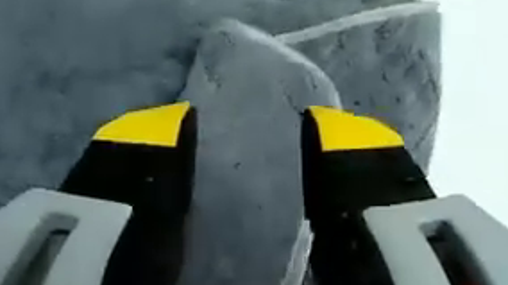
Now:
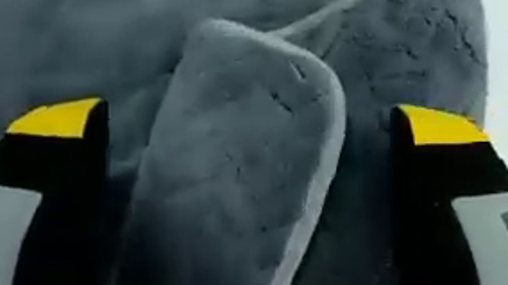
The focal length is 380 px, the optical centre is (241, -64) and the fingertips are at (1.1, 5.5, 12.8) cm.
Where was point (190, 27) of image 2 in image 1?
[207, 22]
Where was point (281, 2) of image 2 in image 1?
[274, 9]
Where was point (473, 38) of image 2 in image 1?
[435, 76]
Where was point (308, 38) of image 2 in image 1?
[303, 50]
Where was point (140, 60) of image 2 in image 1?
[139, 40]
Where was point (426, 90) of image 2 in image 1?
[398, 112]
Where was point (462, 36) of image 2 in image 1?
[428, 74]
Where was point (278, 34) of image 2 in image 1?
[284, 43]
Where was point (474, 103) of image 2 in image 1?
[433, 126]
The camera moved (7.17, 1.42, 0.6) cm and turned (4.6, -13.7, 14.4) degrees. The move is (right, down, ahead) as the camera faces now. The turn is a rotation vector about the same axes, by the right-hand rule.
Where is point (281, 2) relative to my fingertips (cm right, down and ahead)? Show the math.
Match in image 1: (274, 9)
Lens distortion: small
Corrected for the turn = (274, 9) rotated by (-4.6, 13.7, -14.4) degrees = (393, 23)
Shift in x = 393 − 281 = 112 px
Pixels from centre = 393 − 241 = 152 px
Depth = (focal length × move right − pixels from centre × move ahead) / shift = (380 × 7.17 − 152 × 0.6) / 112 = (2724.6 − 91.2) / 112 = 2633.4 / 112 = 23.5 cm
Right of the camera = (x − centre x) × depth / focal length = (281 − 241) × 23.5 / 380 = 2.5 cm
Down from the camera = (y − centre y) × depth / focal length = (2 − (-64)) × 23.5 / 380 = 4.1 cm
From the fingertips = (right, down, depth) − fingertips = (2.5, 4.1, 23.5) − (1.1, 5.5, 12.8) = (1.4, -1.4, 10.7) cm
Between the fingers? no
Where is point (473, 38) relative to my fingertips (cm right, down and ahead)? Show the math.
Match in image 1: (435, 76)
Lens distortion: too large to triangulate
Estimated depth ≈ 16.2 cm
Right of the camera ≈ 11.8 cm
Down from the camera ≈ 5.2 cm
From the fingertips = (right, down, depth) − fingertips = (11.8, 5.2, 16.2) − (1.1, 5.5, 12.8) = (10.7, -0.3, 3.4) cm
Between the fingers? no
